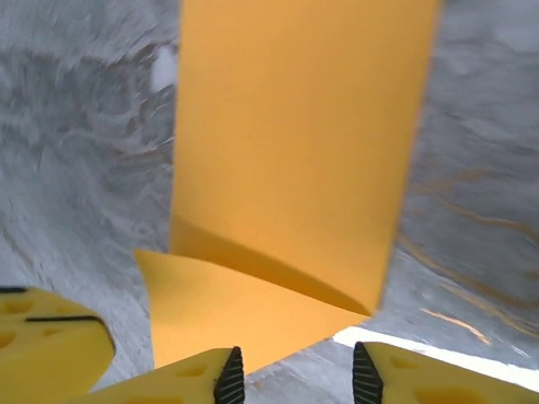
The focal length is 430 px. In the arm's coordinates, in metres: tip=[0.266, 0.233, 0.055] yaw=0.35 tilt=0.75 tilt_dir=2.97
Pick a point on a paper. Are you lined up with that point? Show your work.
Paper: pixel (302, 137)
Where the gripper would land, going straight down: (383, 312)
Offset right in the image ≈ -0.027 m
Offset up in the image ≈ 0.051 m
Image right, in the arm's axes = (cos(yaw), sin(yaw)) = (cos(0.35), sin(0.35)) = (0.939, 0.343)
Image up, in the arm's axes = (-sin(yaw), cos(yaw)) = (-0.343, 0.939)
Move = offset right × image right + offset up × image up = -0.027 × (0.939, 0.343) + 0.051 × (-0.343, 0.939) = (-0.043, 0.039) m
Goal = tip + move = (0.266, 0.233) + (-0.043, 0.039) = (0.223, 0.272) m
Length of the move = √((-0.043)² + 0.039²) = 0.058 m
Lined up (within 0.02 m)? 0.058 ≥ 0.02, so no
